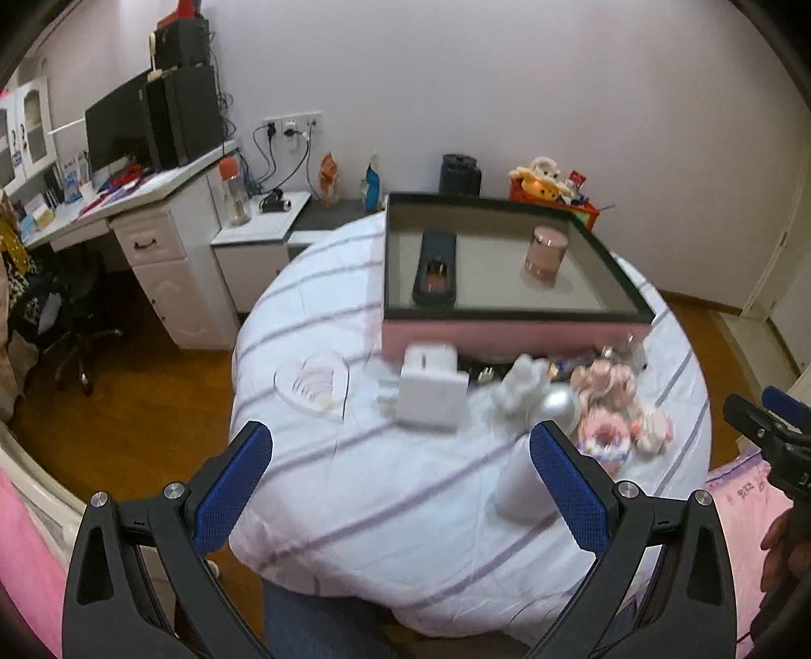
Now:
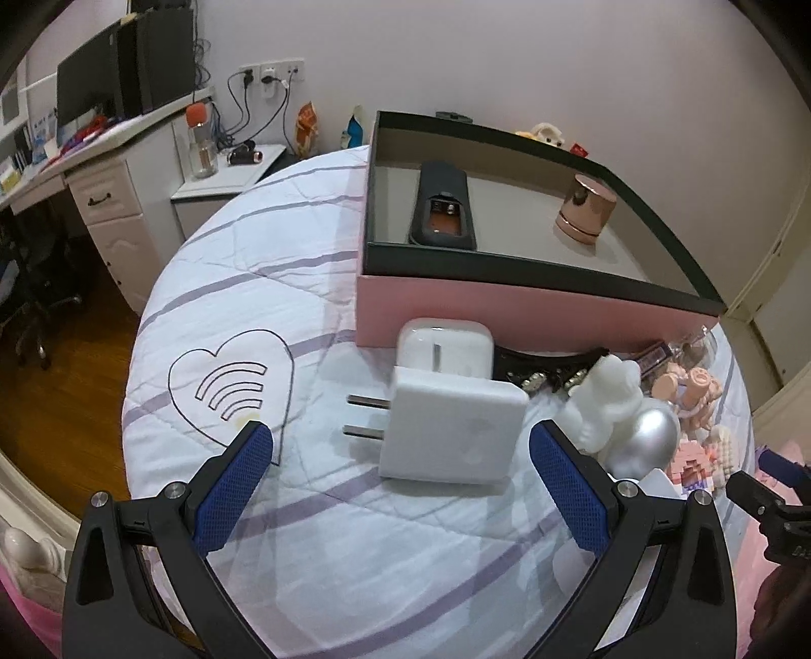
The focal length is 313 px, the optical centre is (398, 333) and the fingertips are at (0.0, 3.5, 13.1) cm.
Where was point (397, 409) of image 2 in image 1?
[402, 383]
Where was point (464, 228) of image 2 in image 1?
[448, 284]
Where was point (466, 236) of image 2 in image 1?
[449, 290]
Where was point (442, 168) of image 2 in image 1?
[438, 235]
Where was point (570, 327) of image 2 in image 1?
[518, 341]
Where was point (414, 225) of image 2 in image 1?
[415, 285]
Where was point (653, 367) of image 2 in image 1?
[579, 364]
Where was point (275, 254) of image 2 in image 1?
[329, 306]
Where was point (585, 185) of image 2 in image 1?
[541, 238]
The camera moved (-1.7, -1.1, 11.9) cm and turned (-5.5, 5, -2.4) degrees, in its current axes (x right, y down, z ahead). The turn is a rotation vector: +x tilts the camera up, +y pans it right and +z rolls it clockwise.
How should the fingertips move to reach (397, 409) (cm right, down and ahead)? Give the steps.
Match in image 1: (402, 383)
Lens distortion: small
Without the rotation = (402, 383) rotated by (5.5, -5, 2.4) degrees = (373, 352)
Disparity in y = 352 - 409 = -57 px
Pixels from centre = 352 - 333 = 19 px
Depth = (focal length · move down - pixels from centre · move ahead) / disparity = (313 · (-1.1) - 19 · 11.9) / (-57) = (-344.3 - 226.1) / (-57) = -570.4 / (-57) = 10.0 cm
Right of the camera = (x - centre x) · depth / focal length = (397 - 398) · 10.0 / 313 = 0.0 cm
Down from the camera = (y - centre y) · depth / focal length = (409 - 333) · 10.0 / 313 = 2.4 cm
Offset = (right, down, depth) - fingertips = (0.0, 2.4, 10.0) - (0.0, 3.5, 13.1) = (0.0, -1.1, -3.1) cm
Is that point where the fingertips would close? maybe
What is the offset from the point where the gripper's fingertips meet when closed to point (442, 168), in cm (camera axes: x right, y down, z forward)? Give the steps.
Match in image 1: (438, 235)
Lens distortion: too large to triangulate
Depth by eye ≈ 26.3 cm
Right of the camera ≈ 4.1 cm
Down from the camera ≈ -15.5 cm
Offset = (right, down, depth) - fingertips = (4.1, -15.5, 26.3) - (0.0, 3.5, 13.1) = (4.1, -19.0, 13.2) cm
Is that point where the fingertips would close? no
